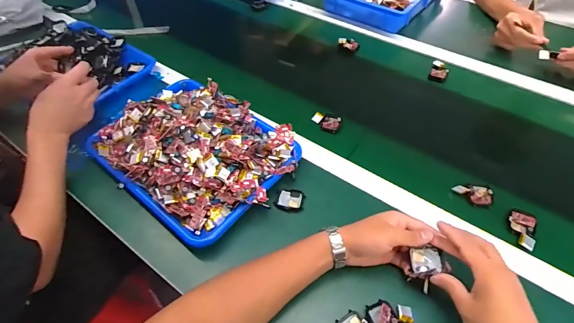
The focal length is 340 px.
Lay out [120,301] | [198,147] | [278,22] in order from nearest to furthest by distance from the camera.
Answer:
[198,147] < [120,301] < [278,22]

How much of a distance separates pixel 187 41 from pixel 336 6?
1.645 ft

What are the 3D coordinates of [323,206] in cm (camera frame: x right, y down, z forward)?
(6.0, 7.4, 56.2)

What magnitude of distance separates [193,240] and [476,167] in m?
0.640

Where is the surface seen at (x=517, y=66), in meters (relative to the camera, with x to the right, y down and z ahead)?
(0.560, -0.232, 0.824)

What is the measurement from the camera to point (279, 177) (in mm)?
556

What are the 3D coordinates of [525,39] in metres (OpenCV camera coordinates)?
(0.511, -0.261, 0.727)

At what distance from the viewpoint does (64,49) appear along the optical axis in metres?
0.618

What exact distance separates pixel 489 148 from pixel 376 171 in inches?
9.89

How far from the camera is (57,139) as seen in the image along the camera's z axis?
0.551m

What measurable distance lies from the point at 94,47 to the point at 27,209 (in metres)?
0.423

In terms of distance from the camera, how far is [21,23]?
3.017ft

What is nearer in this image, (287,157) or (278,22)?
(287,157)

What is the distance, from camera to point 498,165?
74.4 centimetres

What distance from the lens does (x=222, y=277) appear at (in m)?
0.411

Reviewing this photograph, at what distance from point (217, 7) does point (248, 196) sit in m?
0.799

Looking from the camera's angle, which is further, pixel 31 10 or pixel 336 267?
pixel 31 10

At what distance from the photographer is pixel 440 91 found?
0.753 metres

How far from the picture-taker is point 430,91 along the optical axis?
0.760 m

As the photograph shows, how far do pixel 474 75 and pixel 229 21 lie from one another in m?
0.763

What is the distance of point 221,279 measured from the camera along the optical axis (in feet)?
1.344

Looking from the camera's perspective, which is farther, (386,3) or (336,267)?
(386,3)

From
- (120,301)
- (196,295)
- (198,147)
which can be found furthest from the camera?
(120,301)
